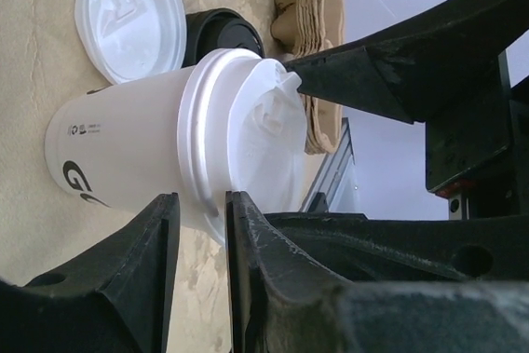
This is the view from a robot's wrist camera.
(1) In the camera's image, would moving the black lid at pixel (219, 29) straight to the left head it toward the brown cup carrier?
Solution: no
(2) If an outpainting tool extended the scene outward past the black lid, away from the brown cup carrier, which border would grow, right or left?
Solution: left
